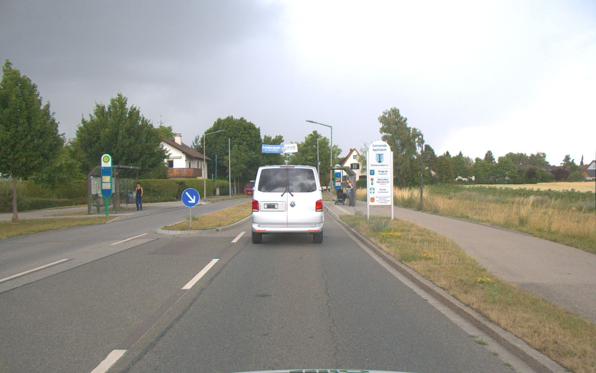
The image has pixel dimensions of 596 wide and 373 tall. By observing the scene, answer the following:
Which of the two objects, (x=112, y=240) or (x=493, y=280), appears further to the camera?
(x=112, y=240)

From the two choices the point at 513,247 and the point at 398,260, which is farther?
the point at 513,247

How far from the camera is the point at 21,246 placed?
13.6m

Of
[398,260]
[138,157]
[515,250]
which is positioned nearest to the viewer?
[398,260]

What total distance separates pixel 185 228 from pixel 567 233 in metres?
11.1

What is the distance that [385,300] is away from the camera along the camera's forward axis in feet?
21.9

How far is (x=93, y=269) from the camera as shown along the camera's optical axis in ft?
29.8

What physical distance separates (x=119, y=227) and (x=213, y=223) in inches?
146

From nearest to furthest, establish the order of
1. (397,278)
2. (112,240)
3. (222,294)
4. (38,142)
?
(222,294) → (397,278) → (112,240) → (38,142)

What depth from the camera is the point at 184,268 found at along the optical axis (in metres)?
9.15

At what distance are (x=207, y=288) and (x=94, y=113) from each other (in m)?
27.7

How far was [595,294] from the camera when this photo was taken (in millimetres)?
6730

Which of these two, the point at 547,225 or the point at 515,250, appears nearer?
the point at 515,250

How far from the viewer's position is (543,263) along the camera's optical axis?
9346 millimetres

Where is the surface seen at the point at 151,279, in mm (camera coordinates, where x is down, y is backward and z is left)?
(1465, -8027, 2416)

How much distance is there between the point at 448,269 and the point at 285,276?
2658 millimetres

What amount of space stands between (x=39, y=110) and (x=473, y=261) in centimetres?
2029

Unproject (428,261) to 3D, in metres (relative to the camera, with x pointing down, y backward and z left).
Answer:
(1.33, -8.96, -2.25)

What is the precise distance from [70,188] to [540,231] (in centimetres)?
3633

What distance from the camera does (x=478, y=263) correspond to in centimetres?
881

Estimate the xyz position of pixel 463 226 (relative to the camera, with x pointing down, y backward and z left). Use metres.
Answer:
(1.39, -17.02, -5.46)

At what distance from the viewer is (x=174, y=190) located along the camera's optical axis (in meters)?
47.8

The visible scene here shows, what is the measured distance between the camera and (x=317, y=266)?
9538 mm
